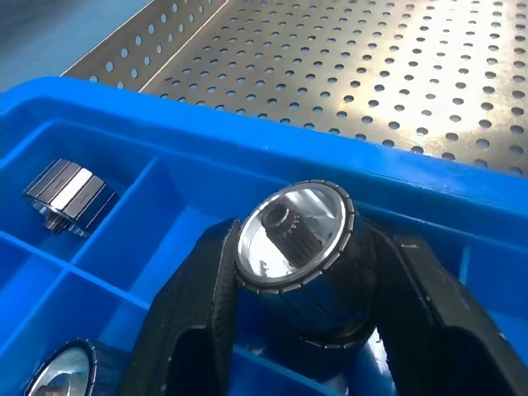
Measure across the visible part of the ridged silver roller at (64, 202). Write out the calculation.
Actual size ≈ 3.0 cm
Endpoints: (45, 227), (90, 171)
Apparent size = √((90 - 45)² + (227 - 171)²) = 72 px
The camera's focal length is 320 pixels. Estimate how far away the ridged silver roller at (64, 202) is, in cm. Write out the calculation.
Depth = focal length · actual size / apparent size = 320 · 3.0 / 72 = 13.3 cm
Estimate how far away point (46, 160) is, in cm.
13.6
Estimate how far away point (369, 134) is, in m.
0.18
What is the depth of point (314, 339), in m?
0.09
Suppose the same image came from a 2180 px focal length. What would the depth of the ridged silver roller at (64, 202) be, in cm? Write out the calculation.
Depth = focal length · actual size / apparent size = 2180 · 3.0 / 72 = 90.8 cm
